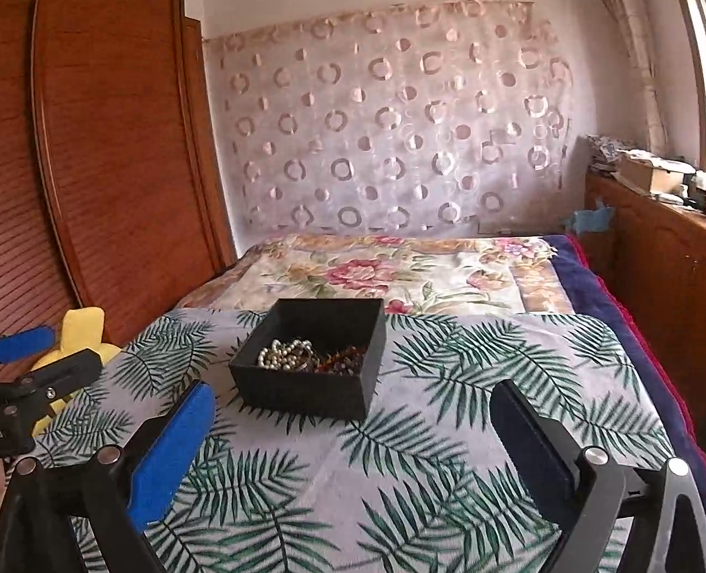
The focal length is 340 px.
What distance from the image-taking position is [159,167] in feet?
3.538

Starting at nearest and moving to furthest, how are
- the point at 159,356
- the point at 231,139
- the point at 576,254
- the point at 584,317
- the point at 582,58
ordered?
the point at 584,317 < the point at 159,356 < the point at 576,254 < the point at 582,58 < the point at 231,139

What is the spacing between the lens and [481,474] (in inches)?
8.67

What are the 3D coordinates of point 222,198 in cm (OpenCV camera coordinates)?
(-95.8, -64.9, 230.4)

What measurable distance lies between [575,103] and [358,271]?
1.771 meters

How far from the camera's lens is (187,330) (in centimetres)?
47.1

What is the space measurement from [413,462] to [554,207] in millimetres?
2149

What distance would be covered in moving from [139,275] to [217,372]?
0.872 meters

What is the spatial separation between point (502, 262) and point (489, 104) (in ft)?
3.790

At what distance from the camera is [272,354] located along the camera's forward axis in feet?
1.168

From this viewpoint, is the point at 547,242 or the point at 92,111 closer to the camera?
the point at 92,111

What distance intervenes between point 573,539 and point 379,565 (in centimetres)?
19.0

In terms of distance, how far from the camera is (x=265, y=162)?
2.180m

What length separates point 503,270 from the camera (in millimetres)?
1155

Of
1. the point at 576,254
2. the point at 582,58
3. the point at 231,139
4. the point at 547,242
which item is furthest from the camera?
the point at 231,139

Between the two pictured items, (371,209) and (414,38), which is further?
(371,209)

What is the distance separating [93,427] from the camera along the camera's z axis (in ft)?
0.942

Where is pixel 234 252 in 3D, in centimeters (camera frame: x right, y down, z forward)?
(-91.8, -26.3, 251.2)

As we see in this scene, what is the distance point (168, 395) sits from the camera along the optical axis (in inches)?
13.42

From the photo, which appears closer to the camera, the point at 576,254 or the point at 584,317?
the point at 584,317

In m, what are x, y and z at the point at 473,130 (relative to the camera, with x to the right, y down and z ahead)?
(0.730, -0.950, 1.817)

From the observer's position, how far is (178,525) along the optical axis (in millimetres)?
194

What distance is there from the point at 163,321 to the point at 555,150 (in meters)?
2.183
